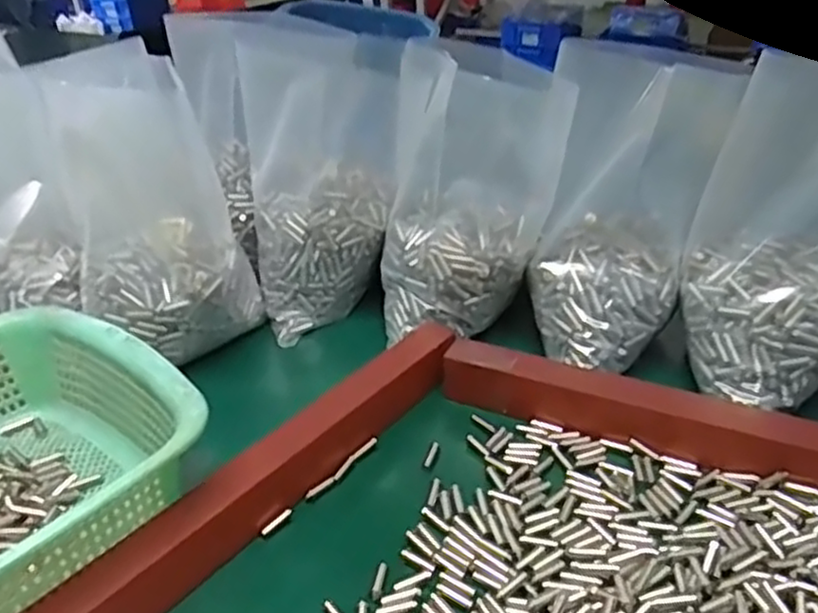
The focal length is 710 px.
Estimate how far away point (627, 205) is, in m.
0.447
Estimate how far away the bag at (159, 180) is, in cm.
54.7
